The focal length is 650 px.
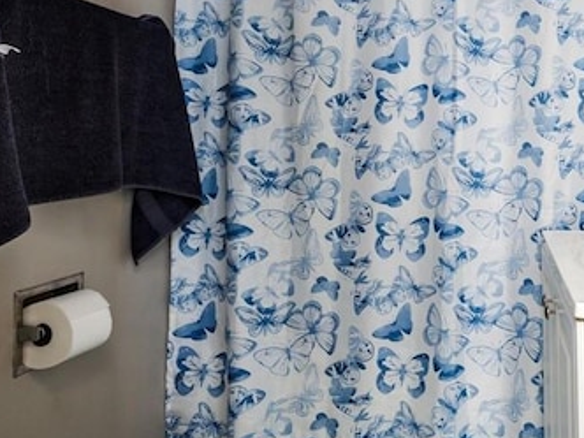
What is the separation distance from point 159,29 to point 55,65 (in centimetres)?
45

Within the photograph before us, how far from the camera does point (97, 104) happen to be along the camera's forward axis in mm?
1459

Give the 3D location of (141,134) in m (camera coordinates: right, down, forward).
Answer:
(-0.37, -0.21, 1.66)

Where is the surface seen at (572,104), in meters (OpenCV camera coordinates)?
(0.82, -0.33, 1.82)

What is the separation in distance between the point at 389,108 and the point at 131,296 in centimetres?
88

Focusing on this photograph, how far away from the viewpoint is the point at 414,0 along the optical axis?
184 centimetres

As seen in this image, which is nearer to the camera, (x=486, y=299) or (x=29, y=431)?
(x=29, y=431)

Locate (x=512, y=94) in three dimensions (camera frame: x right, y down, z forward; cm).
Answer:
(65, -36, 184)

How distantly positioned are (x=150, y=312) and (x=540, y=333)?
44.2 inches

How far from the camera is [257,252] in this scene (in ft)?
6.43

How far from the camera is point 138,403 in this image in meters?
1.86

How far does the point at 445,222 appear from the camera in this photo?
185 cm

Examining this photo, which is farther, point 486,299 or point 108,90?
point 486,299

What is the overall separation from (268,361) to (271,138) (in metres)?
0.66

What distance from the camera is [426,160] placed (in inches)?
73.6

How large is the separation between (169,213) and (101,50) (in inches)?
19.7

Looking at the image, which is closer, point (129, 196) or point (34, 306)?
point (34, 306)

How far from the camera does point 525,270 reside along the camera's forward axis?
6.10ft

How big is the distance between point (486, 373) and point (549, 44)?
0.98 m

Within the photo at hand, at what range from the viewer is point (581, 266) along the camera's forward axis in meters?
1.32

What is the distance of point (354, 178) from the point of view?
191 centimetres
